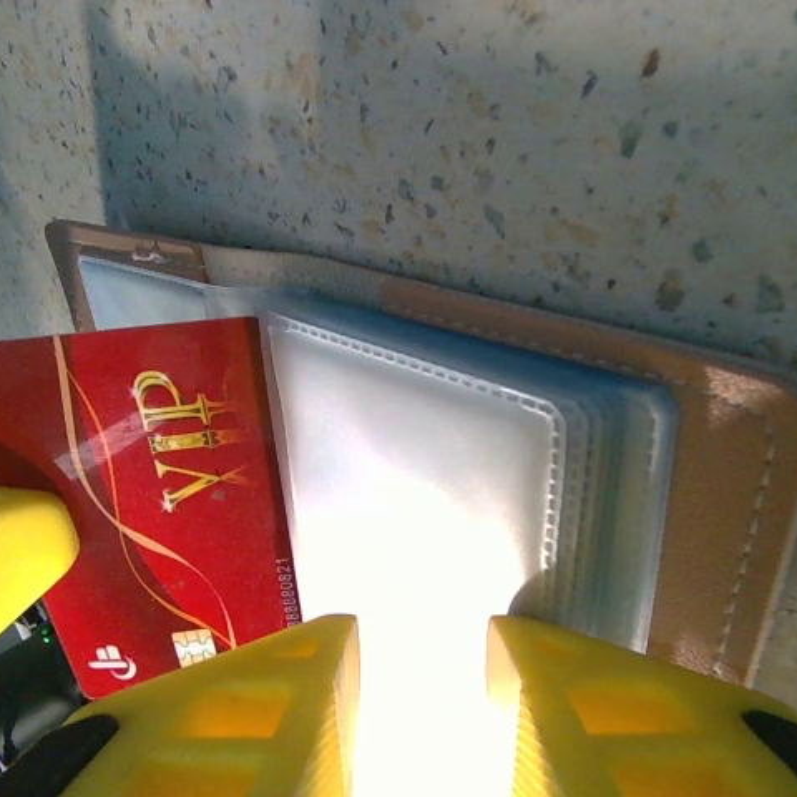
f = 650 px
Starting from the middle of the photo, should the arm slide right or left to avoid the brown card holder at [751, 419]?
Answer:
left
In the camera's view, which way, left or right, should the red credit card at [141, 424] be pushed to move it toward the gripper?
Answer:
right
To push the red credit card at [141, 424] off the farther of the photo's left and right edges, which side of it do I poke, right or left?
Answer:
left
